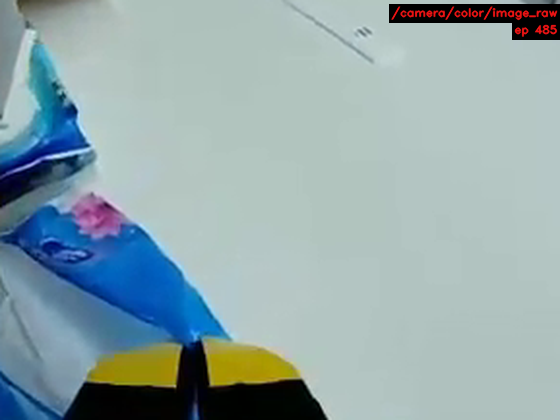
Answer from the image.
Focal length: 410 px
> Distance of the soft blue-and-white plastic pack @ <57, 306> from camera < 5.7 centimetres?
nope
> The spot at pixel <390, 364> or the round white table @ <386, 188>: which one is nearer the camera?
spot at pixel <390, 364>
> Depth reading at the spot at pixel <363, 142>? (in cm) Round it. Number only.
28
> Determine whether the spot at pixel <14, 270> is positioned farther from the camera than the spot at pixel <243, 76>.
nope
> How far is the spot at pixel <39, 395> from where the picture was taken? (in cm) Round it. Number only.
10
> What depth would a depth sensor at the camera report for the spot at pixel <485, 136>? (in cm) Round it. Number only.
33
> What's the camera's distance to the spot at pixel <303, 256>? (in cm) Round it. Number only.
22
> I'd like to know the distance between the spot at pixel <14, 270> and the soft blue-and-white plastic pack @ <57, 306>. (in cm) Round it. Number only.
2
